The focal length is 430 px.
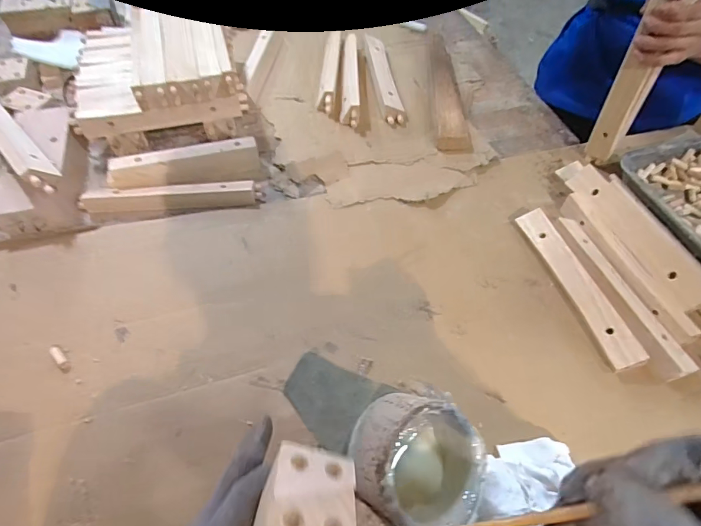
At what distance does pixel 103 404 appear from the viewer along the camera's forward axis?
1.574 ft

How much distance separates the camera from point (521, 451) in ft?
1.470

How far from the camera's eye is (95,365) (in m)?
0.506

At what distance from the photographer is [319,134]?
0.764 m

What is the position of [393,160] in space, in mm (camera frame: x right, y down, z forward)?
(73, -176, 730)

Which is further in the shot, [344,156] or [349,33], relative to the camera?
[349,33]

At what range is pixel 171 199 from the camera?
0.652 meters

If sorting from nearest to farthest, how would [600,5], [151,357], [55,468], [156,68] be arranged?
[55,468], [151,357], [156,68], [600,5]

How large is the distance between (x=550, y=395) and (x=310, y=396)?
13.47 inches

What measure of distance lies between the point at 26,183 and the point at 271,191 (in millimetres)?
325

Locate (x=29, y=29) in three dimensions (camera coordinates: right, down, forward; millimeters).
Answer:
(-666, -485, 885)

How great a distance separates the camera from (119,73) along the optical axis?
0.724 metres

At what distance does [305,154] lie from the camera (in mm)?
734

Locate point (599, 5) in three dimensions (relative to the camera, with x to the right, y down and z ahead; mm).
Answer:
(476, -494, 815)

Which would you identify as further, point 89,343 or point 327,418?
point 89,343

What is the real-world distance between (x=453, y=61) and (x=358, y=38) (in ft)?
0.688

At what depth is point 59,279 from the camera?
0.567 metres

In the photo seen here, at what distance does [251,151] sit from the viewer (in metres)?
0.686

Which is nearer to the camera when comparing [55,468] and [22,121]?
[55,468]

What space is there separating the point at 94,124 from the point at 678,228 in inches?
35.42

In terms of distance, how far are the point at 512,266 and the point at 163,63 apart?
62.9 cm

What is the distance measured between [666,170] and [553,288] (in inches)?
13.59

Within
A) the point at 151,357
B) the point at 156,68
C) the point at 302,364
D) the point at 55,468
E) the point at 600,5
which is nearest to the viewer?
the point at 302,364
